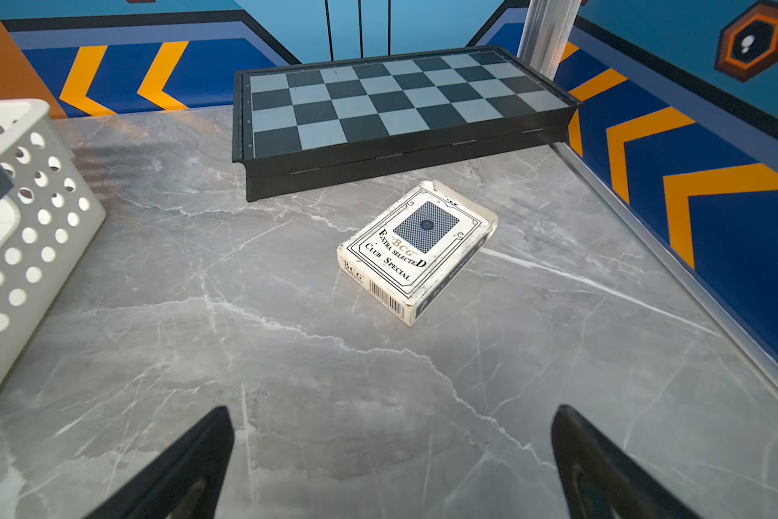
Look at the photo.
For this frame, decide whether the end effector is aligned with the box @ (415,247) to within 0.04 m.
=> Yes
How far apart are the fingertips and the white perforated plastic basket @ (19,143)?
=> About 0.243 m
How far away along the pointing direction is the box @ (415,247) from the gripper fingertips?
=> About 0.127 m
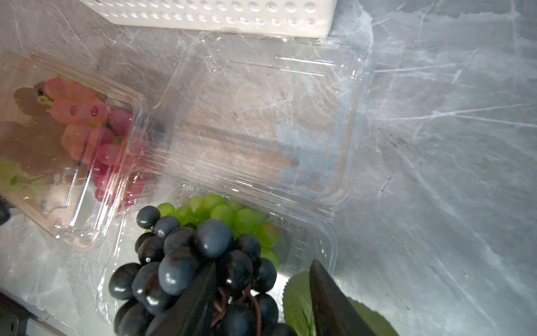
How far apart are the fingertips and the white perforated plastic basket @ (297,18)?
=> About 0.176 m
